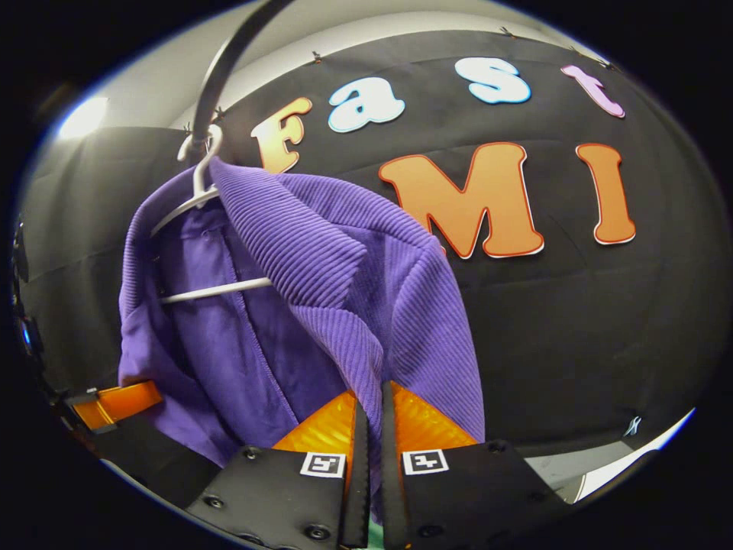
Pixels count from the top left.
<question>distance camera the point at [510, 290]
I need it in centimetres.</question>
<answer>It's roughly 54.0 centimetres from the lens.</answer>
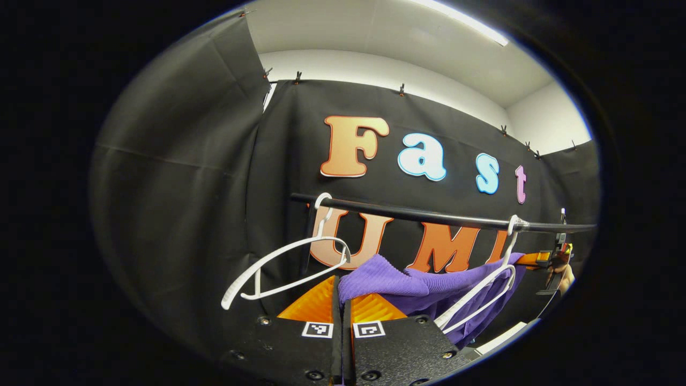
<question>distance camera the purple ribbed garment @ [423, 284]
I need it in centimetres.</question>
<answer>It's roughly 12.1 centimetres from the lens.</answer>
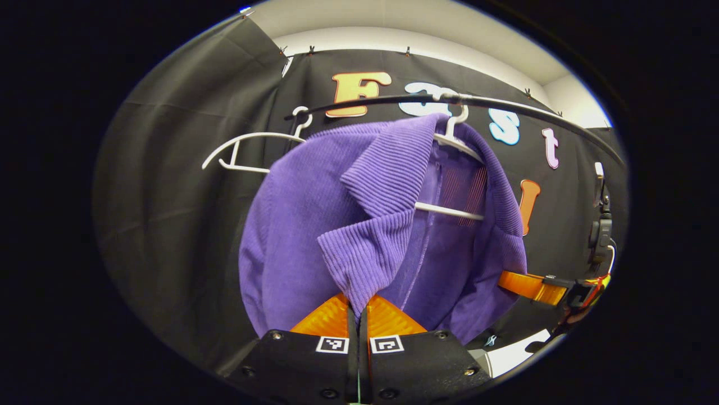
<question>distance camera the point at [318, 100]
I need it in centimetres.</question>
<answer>It's roughly 67.4 centimetres from the lens.</answer>
